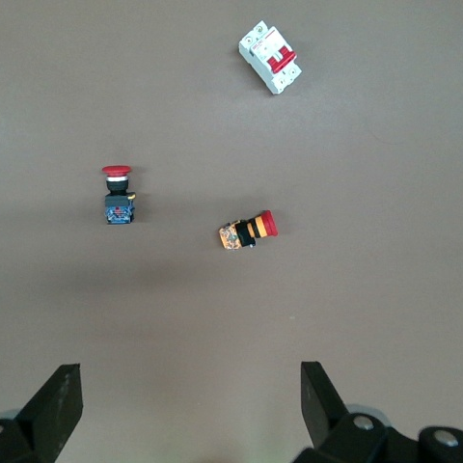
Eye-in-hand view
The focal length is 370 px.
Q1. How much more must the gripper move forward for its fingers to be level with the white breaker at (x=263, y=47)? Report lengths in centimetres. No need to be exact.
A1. 29 centimetres.

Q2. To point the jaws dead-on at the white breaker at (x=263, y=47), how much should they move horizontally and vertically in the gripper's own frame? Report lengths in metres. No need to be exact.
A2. Right 0.07 metres, then up 0.24 metres.

